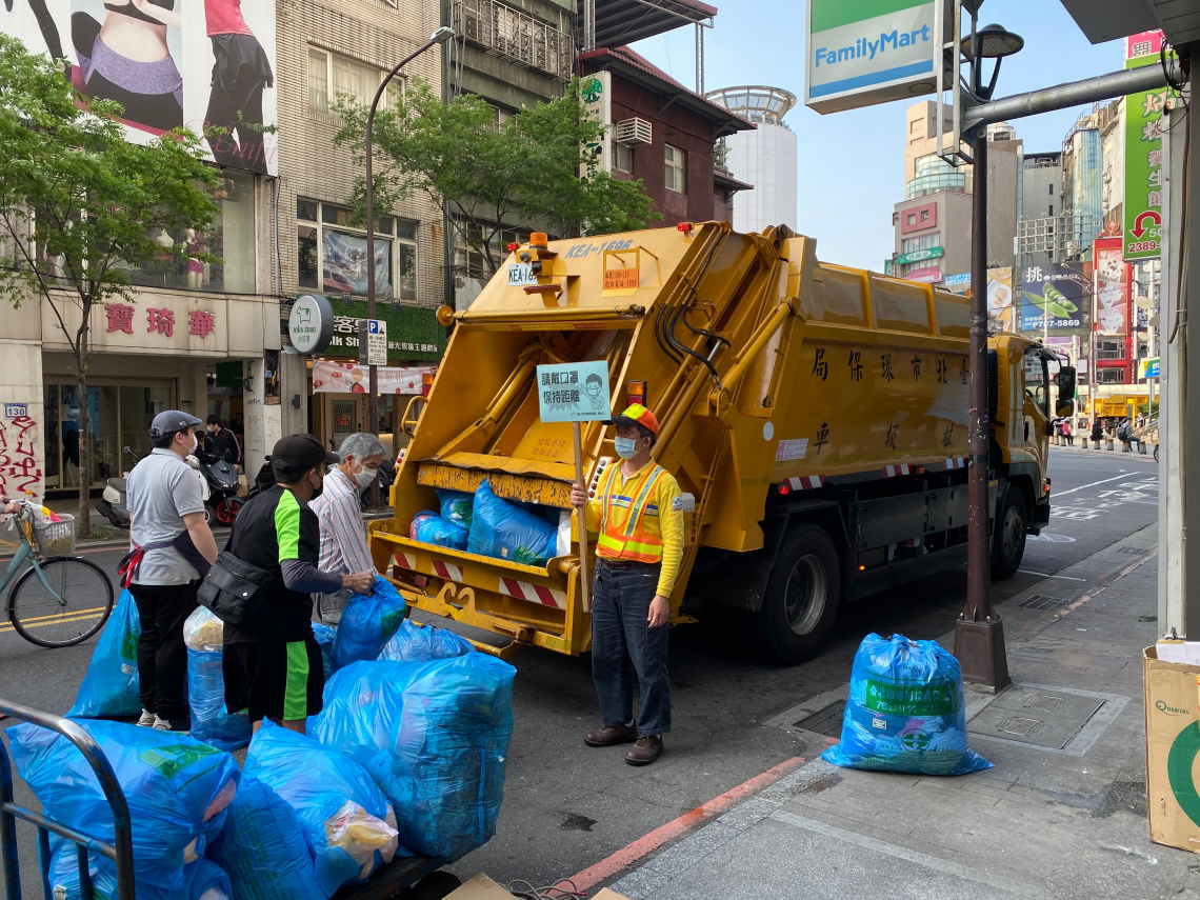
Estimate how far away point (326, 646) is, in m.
4.570
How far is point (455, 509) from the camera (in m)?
6.348
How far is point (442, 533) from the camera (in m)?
6.129
